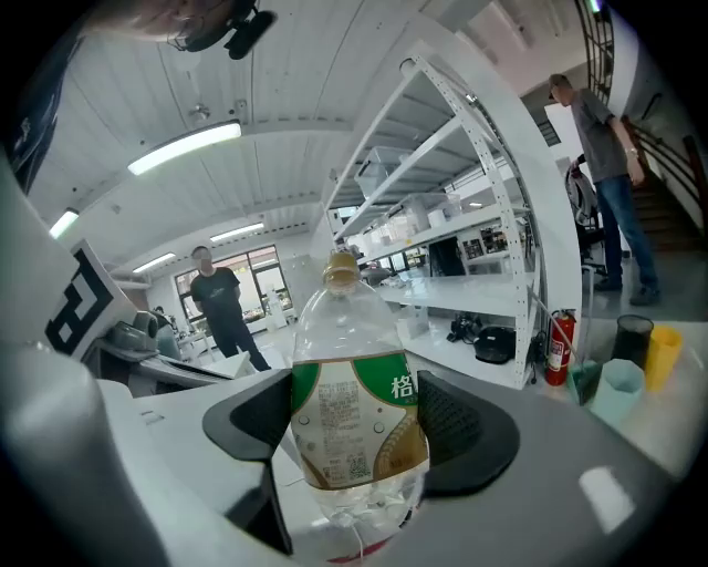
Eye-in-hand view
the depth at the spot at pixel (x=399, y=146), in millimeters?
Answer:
about 1139 millimeters
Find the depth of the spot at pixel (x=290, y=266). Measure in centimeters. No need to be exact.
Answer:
about 455 centimeters
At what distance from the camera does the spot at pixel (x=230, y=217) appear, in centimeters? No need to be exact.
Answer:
about 268 centimeters
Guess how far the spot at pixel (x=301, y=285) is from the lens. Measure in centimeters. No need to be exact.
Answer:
about 468 centimeters
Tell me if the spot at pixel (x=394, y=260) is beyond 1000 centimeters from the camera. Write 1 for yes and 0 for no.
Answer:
0
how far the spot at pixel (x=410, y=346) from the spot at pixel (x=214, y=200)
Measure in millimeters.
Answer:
about 3574 millimeters
